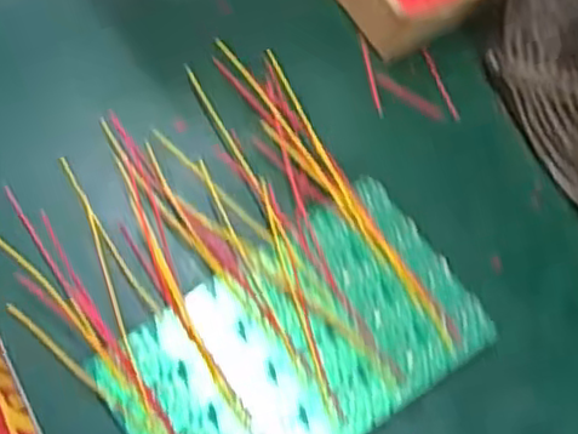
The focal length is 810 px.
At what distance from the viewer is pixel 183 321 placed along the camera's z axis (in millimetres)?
398

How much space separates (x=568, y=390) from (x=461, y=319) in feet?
0.229

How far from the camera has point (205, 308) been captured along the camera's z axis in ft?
1.315

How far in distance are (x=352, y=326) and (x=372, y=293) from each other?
22 mm

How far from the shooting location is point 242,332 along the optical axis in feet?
1.300

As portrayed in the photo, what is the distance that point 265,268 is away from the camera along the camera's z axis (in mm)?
408

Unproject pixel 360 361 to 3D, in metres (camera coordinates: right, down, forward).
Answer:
(0.035, 0.071, 0.389)

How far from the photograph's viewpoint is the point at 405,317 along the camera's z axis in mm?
402

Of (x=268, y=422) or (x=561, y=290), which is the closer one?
(x=268, y=422)

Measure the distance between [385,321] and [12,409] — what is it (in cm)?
20.2

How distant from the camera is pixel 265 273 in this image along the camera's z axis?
40.8cm

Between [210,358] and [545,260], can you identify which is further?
[545,260]

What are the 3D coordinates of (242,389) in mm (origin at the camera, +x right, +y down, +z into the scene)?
(-22, 84, 386)

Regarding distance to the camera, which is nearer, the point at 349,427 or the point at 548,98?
the point at 349,427

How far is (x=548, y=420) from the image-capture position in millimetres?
407

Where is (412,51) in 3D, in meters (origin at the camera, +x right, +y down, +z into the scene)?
(0.071, -0.095, 0.475)

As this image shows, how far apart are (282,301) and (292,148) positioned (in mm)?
81

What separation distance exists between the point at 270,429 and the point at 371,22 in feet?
0.785

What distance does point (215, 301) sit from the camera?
0.402 metres

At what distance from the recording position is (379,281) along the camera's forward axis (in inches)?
16.11

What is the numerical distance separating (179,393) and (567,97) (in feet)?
0.783
